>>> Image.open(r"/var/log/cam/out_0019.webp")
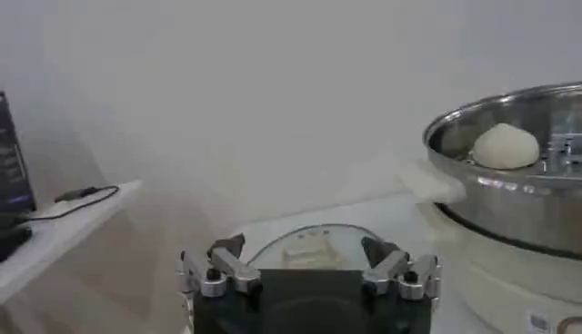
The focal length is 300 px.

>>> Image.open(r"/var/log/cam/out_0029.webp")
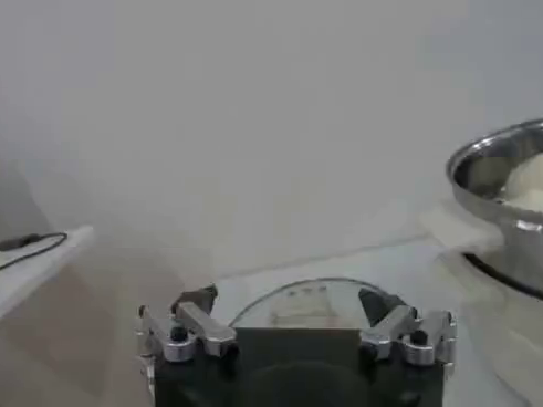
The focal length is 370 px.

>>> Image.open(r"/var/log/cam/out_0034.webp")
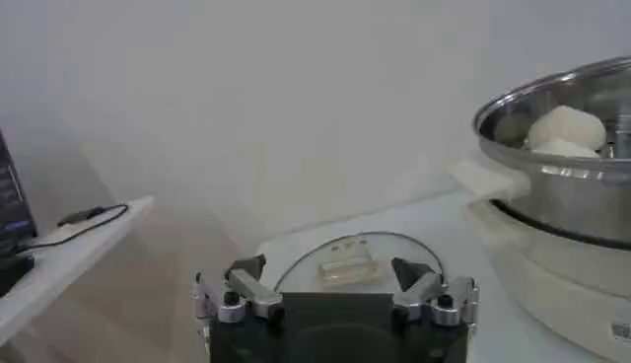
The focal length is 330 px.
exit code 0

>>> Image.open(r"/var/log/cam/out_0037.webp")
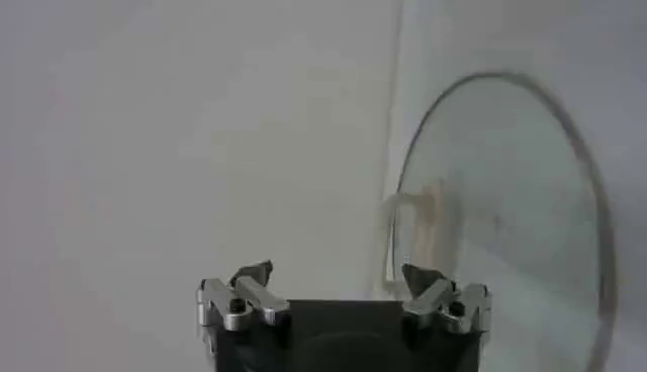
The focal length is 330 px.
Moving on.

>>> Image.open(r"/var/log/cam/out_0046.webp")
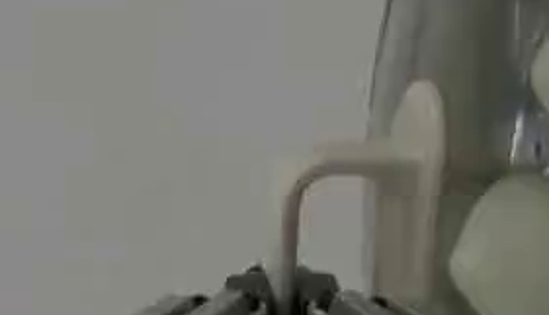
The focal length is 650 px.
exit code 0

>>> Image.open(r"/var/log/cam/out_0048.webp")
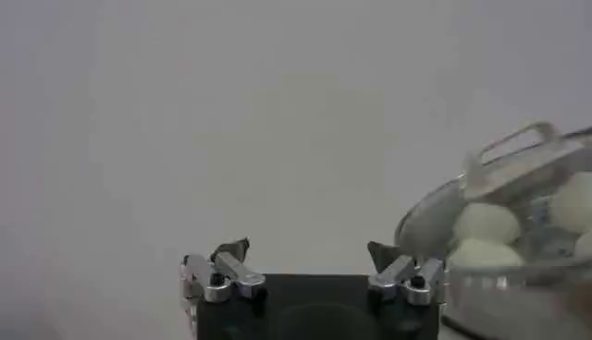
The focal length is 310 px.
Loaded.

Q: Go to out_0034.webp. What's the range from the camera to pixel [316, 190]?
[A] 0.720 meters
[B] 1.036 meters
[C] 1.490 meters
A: [A] 0.720 meters
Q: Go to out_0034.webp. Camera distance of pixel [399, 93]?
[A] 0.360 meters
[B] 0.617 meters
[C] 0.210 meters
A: [B] 0.617 meters
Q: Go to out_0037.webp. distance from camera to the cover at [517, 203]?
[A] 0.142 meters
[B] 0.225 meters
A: [B] 0.225 meters
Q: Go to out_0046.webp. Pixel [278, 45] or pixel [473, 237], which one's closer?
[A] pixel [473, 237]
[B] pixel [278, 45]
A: [A] pixel [473, 237]
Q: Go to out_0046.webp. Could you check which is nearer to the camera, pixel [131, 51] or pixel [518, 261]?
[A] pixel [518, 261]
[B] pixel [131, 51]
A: [A] pixel [518, 261]
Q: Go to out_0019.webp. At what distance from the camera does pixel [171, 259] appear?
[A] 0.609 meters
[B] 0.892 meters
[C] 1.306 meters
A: [B] 0.892 meters
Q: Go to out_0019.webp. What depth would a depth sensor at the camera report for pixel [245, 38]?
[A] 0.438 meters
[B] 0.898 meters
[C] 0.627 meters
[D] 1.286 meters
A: [C] 0.627 meters
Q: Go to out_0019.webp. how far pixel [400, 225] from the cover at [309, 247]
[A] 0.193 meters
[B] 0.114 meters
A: [A] 0.193 meters
